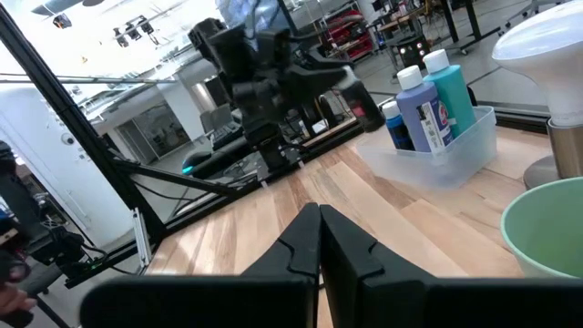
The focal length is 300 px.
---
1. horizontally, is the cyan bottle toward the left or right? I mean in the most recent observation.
right
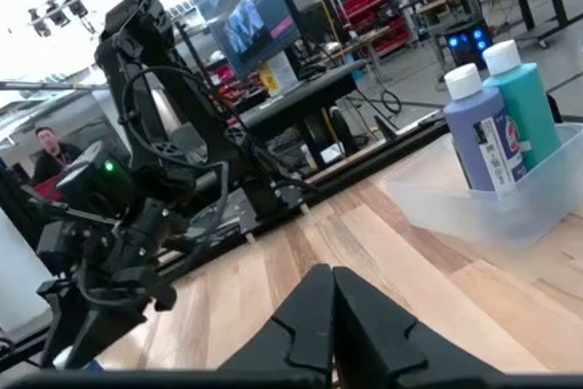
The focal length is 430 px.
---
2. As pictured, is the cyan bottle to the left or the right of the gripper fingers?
right
